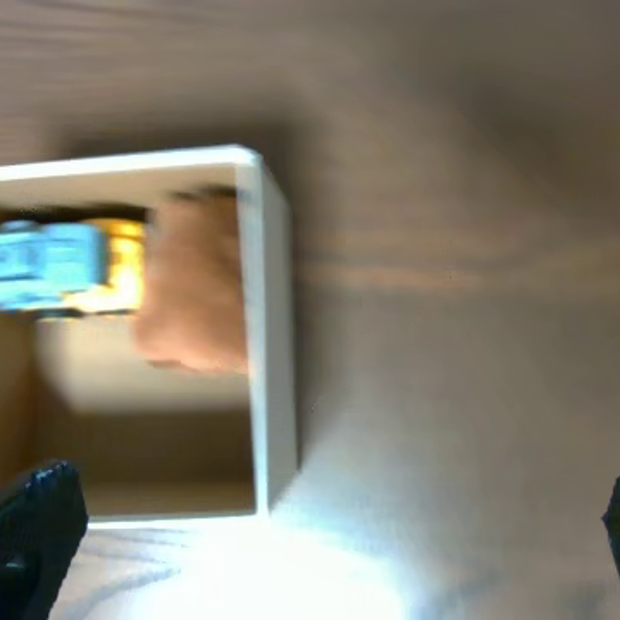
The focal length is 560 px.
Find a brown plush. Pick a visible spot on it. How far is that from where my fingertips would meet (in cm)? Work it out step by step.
Where the fingertips would meet: at (339, 513), depth ≈ 9.5 cm
Brown plush: at (186, 324), depth ≈ 30.0 cm
Forward = object depth - fingertip depth = 30.0 - 9.5 = 20.5 cm
Right of the fingertips ≈ -8.3 cm
Down from the fingertips ≈ -2.6 cm
Distance = √(forward² + right² + down²) = √(20.5² + (-8.3)² + (-2.6)²) = 22.3 cm
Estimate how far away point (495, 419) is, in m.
0.362
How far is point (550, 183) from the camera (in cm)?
37.3
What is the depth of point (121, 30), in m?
0.407
